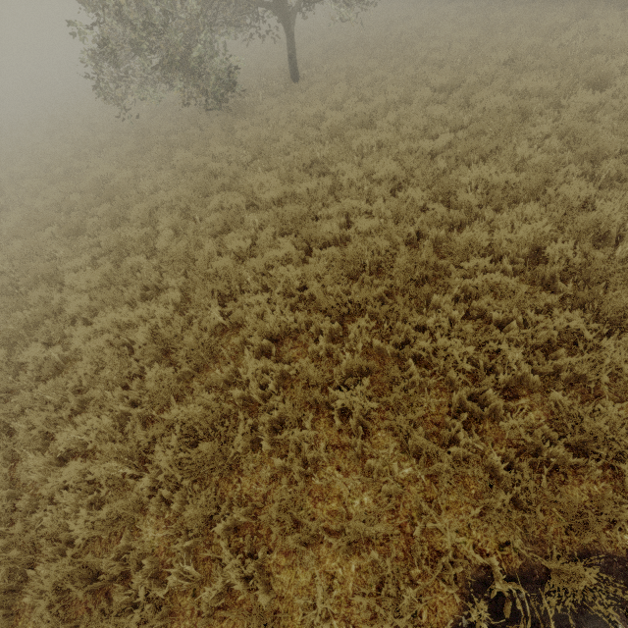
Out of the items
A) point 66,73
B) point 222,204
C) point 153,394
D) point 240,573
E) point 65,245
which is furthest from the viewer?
point 66,73

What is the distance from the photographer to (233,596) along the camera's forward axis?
3232 mm

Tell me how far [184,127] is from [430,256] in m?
14.1

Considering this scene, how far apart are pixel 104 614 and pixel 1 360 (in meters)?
5.26

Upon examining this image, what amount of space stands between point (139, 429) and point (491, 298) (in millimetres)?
5482

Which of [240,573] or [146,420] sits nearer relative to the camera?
[240,573]

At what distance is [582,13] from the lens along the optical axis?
1215cm

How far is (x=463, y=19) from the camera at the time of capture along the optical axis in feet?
52.6

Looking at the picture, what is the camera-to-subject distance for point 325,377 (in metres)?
4.38

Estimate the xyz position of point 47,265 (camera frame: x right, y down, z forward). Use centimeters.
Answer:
(-655, -119, 772)

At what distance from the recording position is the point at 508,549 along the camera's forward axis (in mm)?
3012

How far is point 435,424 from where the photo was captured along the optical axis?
3.91 meters

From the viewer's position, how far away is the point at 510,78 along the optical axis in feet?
31.8

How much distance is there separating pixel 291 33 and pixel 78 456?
16.8 m

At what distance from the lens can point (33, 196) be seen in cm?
1224

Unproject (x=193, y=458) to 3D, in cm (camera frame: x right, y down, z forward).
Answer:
(-141, 170, 369)

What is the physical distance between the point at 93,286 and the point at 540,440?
8.25m

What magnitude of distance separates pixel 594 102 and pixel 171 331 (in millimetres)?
10703

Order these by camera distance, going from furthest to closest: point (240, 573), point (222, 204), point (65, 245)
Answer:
1. point (65, 245)
2. point (222, 204)
3. point (240, 573)

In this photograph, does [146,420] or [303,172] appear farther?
[303,172]

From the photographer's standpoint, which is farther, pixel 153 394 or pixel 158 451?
pixel 153 394

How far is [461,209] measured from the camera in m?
6.05
